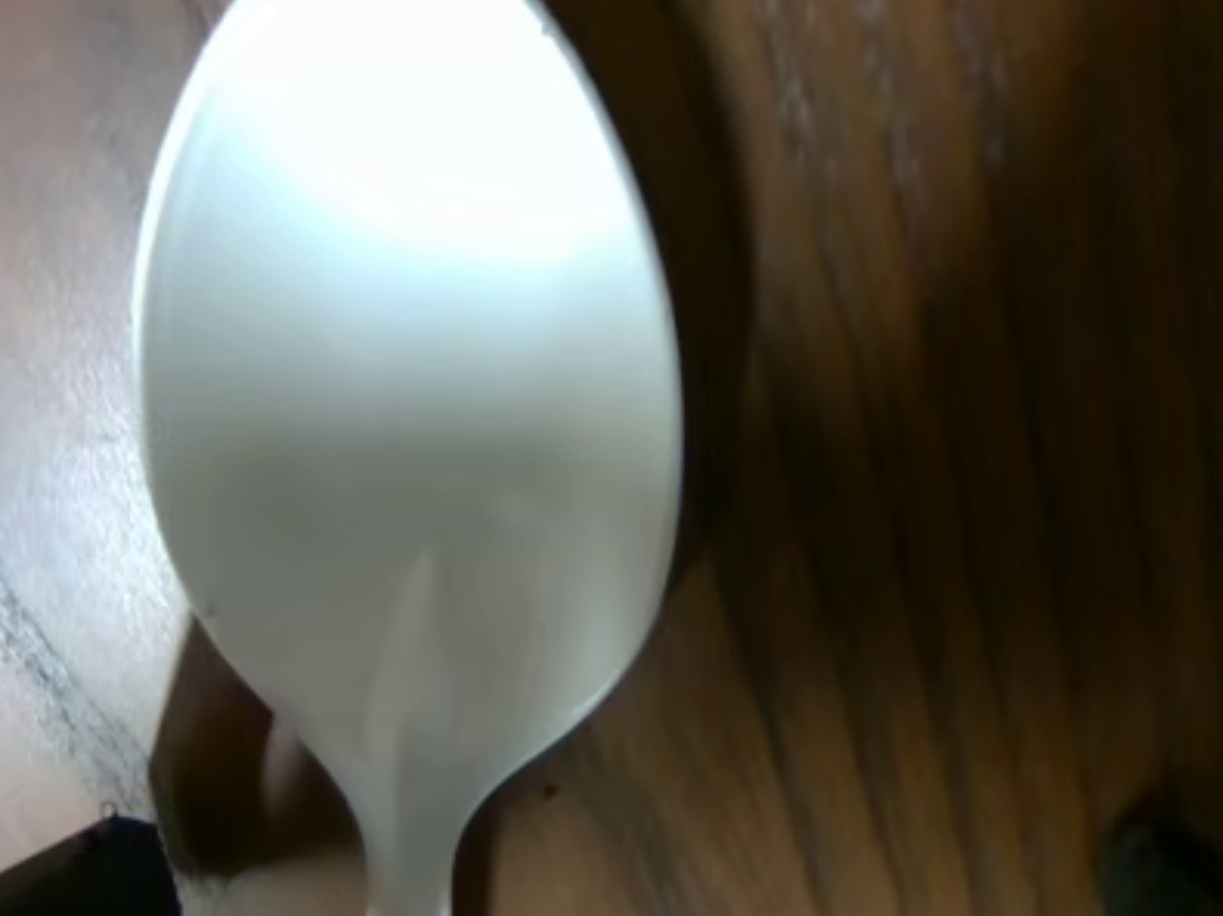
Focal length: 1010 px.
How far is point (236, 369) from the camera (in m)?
0.075
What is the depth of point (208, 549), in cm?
8.0
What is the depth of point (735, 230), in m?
0.073
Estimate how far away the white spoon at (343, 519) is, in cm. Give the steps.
Actual span ≈ 4.0 cm
Edge pixels: (159, 519), (673, 519)
Span in pixels = 673 - 159 = 514 px
Distance = focal length · actual span / span in pixels = 1010 · 4.0 / 514 = 7.9 cm
